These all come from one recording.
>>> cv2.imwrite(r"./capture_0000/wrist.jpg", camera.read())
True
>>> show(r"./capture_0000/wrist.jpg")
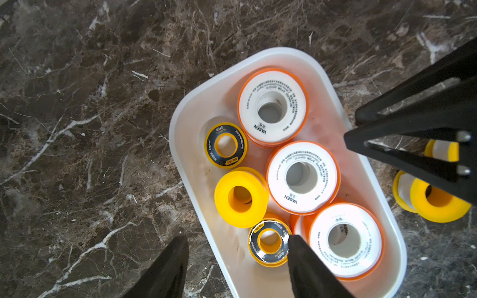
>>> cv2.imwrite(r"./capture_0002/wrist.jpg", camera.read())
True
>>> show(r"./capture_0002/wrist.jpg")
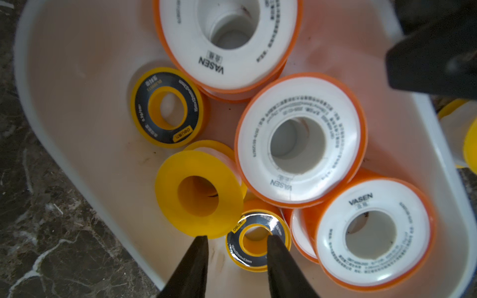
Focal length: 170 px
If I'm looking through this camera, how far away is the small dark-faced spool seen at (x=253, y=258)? 0.144m
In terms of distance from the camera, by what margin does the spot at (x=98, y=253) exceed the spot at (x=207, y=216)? 0.065m
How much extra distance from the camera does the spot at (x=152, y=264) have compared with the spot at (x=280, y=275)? 0.026m
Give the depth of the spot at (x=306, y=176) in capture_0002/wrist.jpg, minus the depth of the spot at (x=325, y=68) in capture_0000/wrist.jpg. -0.117m
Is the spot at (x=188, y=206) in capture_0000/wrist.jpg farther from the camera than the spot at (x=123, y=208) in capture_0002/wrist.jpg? yes
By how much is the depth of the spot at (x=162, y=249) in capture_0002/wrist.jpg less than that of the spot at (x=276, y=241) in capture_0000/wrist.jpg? 0.106m
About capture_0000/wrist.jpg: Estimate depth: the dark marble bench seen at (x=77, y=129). 0.248m
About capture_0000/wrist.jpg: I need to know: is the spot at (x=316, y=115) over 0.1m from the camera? yes
